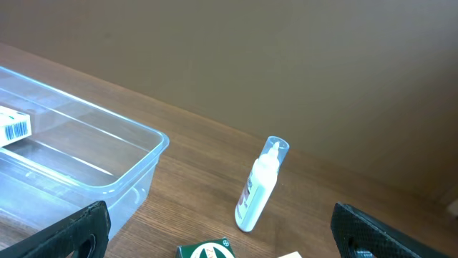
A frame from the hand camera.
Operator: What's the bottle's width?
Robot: Around 3.6cm
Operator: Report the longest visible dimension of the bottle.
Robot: Around 14.1cm
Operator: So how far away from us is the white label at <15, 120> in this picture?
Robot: Around 31.6cm
